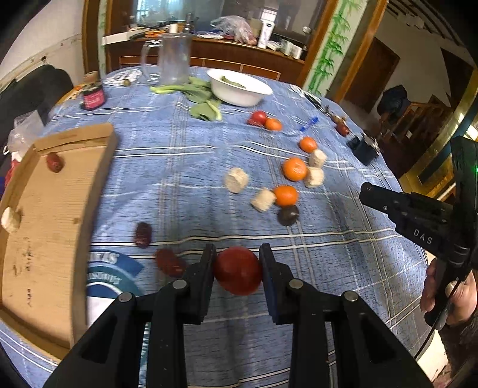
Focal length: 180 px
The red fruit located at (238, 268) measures 2.6 centimetres across.
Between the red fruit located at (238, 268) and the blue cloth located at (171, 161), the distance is 19.5 centimetres.
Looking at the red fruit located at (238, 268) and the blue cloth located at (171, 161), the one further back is the blue cloth.
